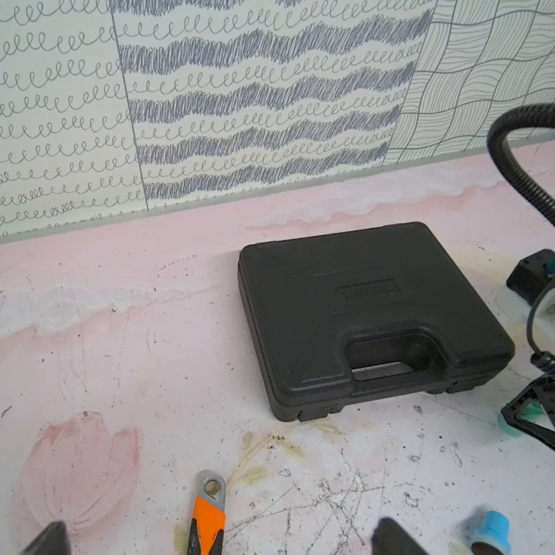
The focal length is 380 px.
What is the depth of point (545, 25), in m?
0.559
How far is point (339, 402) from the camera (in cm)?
35.3
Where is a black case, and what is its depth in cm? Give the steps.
Position in the image: (365, 301)
Edges: (252, 337), (477, 294)
Apparent size = sqrt((477 - 252)^2 + (337 - 294)^2) = 229 px
True size ≈ 23.3 cm
Depth = focal length * true size / apparent size = 380 * 23.3 / 229 = 38.7 cm
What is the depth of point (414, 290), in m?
0.388
